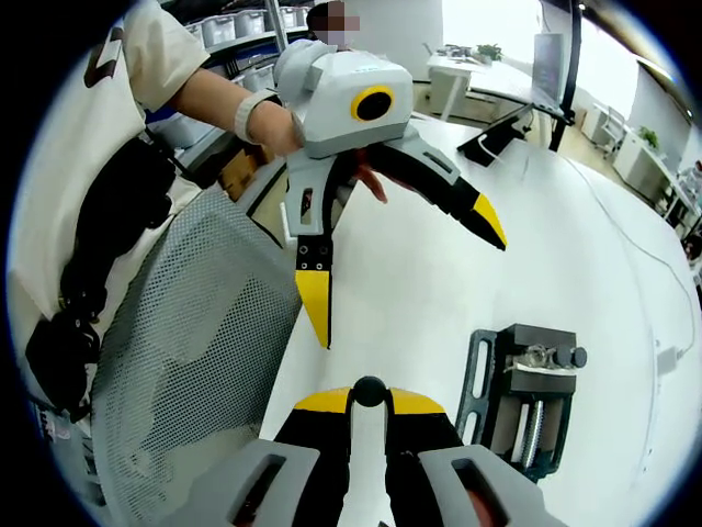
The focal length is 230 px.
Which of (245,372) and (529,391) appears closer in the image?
(529,391)

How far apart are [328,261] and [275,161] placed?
74.53 inches

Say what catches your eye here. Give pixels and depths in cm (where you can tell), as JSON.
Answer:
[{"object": "grey mesh chair", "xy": [193, 351]}, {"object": "vise", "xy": [527, 390], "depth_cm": 14.1}]

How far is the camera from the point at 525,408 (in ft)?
0.519

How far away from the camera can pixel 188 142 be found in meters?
0.811

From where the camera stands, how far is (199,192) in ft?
0.545

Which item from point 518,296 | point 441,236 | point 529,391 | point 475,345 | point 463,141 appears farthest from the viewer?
point 463,141

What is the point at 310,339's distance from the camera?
0.769 ft

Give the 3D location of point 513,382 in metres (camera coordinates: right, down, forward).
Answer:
(0.122, 0.084, 0.147)

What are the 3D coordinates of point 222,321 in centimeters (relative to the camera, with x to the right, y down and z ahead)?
(-14.4, 4.3, 20.4)

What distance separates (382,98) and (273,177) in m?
1.744

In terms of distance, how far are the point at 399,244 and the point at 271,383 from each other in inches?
9.10

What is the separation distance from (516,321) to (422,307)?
0.357ft

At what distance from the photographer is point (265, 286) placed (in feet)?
0.796

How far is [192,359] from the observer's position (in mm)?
170

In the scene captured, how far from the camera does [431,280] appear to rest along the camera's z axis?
0.251 metres

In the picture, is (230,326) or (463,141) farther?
(463,141)

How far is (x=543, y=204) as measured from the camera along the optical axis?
0.293 m
